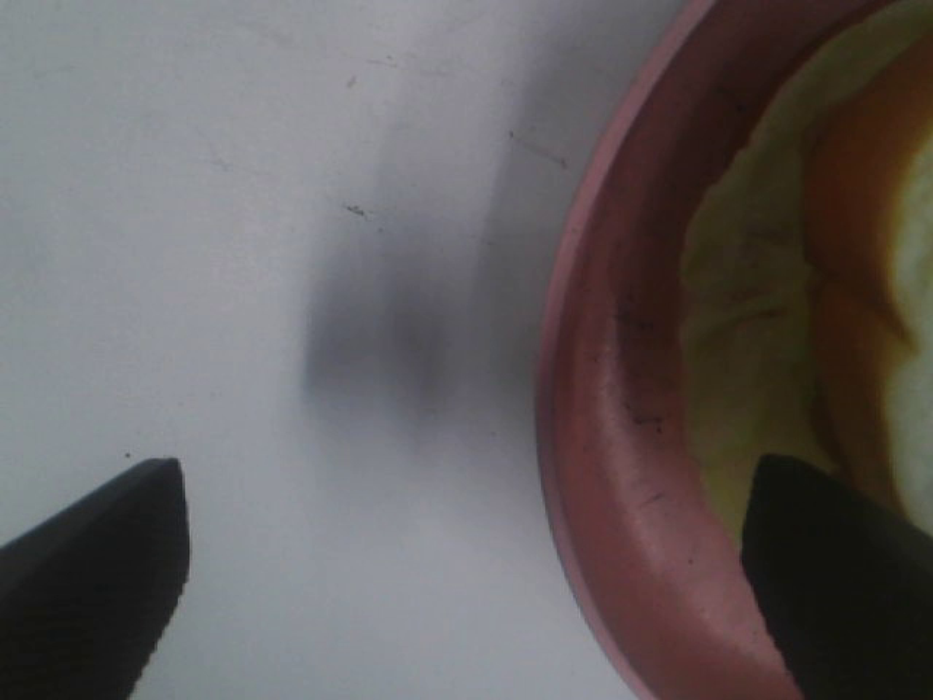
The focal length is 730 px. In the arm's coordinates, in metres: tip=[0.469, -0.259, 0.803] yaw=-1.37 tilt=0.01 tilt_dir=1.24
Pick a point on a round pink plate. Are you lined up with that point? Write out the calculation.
Round pink plate: at (598, 395)
Where the gripper would land: (464, 383)
Gap right in the picture ≈ 0.028 m
Gap up in the picture ≈ 0.002 m
Picture right, in the arm's axes = (cos(yaw), sin(yaw)) = (cos(-1.37), sin(-1.37)) = (0.199, -0.980)
Picture up, in the arm's axes = (-sin(yaw), cos(yaw)) = (0.980, 0.199)
Move = gap right · picture right + gap up · picture up = 0.028 · (0.199, -0.980) + 0.002 · (0.980, 0.199) = (0.008, -0.027) m
Goal = tip + move = (0.469, -0.259) + (0.008, -0.027) = (0.477, -0.286) m
Length of the move = √(0.008² + (-0.027)²) = 0.028 m
Lined up (within 0.02 m)? 0.028 ≥ 0.02, so no
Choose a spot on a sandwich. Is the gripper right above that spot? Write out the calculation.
Sandwich: at (817, 279)
Where the gripper would land: (464, 383)
Gap right in the picture ≈ 0.057 m
Gap up in the picture ≈ 0.036 m
Picture right, in the arm's axes = (cos(yaw), sin(yaw)) = (cos(-1.37), sin(-1.37)) = (0.199, -0.980)
Picture up, in the arm's axes = (-sin(yaw), cos(yaw)) = (0.980, 0.199)
Move = gap right · picture right + gap up · picture up = 0.057 · (0.199, -0.980) + 0.036 · (0.980, 0.199) = (0.047, -0.049) m
Goal = tip + move = (0.469, -0.259) + (0.047, -0.049) = (0.516, -0.308) m
Length of the move = √(0.047² + (-0.049)²) = 0.068 m
Lined up (within 0.02 m)? 0.068 ≥ 0.02, so no
